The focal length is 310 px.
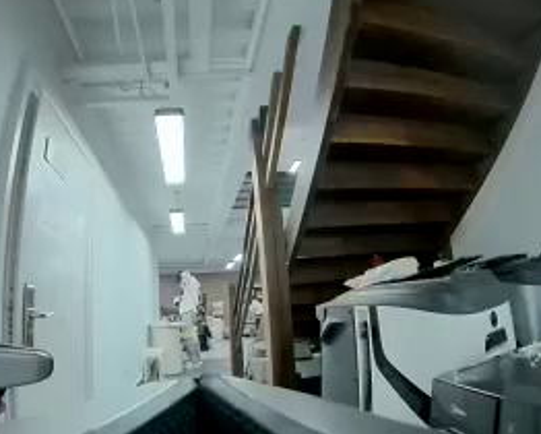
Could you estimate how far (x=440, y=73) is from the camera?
1.492m

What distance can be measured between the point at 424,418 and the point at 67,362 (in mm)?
1626

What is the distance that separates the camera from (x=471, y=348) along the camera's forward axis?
837 millimetres

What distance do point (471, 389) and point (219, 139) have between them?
8.782 feet

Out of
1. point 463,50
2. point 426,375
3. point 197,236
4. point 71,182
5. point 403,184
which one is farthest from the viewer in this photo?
point 197,236

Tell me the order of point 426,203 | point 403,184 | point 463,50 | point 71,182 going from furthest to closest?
1. point 426,203
2. point 403,184
3. point 71,182
4. point 463,50

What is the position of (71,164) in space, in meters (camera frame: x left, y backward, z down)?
(1.127, -1.550, -0.318)

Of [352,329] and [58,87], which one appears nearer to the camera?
[352,329]

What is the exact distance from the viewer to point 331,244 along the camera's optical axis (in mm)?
2059

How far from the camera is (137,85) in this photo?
5.835ft

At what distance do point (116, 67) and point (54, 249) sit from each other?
1.042 meters

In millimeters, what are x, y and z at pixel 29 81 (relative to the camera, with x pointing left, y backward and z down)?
(980, -1016, -592)

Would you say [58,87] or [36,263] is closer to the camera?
[36,263]

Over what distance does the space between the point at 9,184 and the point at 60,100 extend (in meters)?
0.767

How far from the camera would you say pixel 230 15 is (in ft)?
5.197

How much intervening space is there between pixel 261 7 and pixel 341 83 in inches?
21.12

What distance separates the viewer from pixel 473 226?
199.0 cm

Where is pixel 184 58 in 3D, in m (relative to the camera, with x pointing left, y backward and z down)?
(0.436, -1.554, -0.863)

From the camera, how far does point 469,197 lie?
78.58 inches

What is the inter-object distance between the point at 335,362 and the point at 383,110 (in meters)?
1.193

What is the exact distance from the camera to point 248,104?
2.087 metres

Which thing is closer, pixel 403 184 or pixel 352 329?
pixel 352 329

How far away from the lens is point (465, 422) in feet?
1.680
